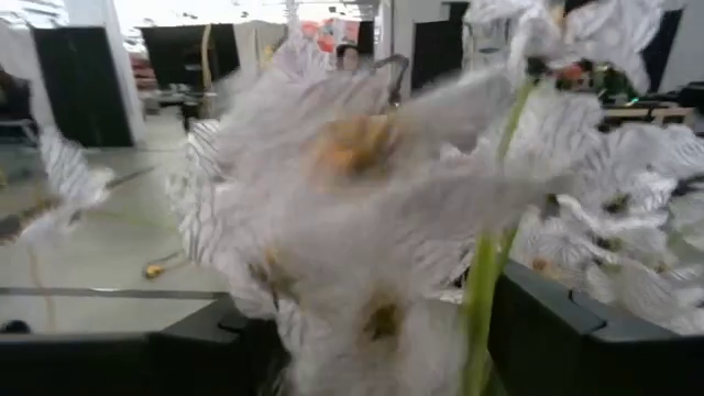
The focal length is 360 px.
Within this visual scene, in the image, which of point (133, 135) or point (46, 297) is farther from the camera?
point (133, 135)

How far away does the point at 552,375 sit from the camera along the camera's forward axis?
65 mm

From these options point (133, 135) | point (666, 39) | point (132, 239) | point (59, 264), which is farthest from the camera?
point (133, 135)

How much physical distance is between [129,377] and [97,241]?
10.669 ft

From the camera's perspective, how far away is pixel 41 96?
14.707 ft

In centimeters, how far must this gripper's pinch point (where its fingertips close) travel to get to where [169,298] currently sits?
224.1

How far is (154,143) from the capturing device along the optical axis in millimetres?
5345

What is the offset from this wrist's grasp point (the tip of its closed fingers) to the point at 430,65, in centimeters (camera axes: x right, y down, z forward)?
(88.8, -165.6, 418.2)

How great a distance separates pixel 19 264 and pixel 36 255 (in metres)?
0.125

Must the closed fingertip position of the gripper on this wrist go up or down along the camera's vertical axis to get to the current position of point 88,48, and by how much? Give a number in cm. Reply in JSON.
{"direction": "up", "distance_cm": 200.2}

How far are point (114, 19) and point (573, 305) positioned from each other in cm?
610.0

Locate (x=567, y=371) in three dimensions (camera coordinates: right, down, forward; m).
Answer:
(0.037, 0.030, 0.061)

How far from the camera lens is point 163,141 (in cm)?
538.8

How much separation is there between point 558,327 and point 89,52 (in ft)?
19.967

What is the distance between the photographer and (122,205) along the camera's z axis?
3.249m

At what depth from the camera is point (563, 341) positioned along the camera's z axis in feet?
0.202

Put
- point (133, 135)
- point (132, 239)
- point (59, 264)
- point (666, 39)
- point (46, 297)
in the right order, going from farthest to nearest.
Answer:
point (133, 135), point (666, 39), point (132, 239), point (59, 264), point (46, 297)

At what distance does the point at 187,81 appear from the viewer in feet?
8.930

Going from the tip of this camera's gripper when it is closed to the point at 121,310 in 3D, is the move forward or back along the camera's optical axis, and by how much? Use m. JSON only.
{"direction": "forward", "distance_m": 1.794}

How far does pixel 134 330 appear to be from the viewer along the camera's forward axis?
5.778 ft

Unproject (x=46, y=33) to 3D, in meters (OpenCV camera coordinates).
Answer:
(-3.883, -2.083, 4.369)

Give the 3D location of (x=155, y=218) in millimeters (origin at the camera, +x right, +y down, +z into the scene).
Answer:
(-1713, 157, 2987)

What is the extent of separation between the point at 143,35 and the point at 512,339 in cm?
330.4

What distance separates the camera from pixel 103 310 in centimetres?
190.5

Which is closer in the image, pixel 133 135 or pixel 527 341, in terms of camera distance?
pixel 527 341

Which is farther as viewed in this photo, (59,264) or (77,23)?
(77,23)

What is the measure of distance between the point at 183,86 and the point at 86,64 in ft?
10.007
